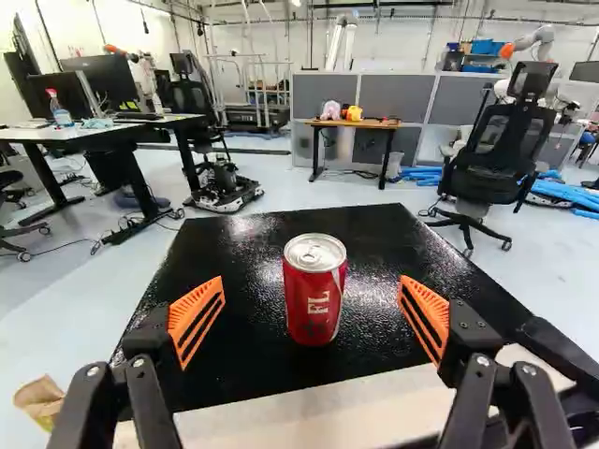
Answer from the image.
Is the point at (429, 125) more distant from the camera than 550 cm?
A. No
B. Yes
A
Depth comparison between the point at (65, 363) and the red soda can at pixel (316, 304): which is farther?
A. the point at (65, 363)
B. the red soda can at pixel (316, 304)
A
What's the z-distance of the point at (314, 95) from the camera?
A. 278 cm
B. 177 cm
A
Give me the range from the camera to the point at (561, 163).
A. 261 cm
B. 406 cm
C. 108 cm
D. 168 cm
A
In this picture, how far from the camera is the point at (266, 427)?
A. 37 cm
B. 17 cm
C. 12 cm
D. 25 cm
B
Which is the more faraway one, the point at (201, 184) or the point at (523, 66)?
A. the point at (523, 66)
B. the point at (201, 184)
B
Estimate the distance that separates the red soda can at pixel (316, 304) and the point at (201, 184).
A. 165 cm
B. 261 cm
B
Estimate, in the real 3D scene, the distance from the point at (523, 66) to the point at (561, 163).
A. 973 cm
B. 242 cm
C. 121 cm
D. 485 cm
B
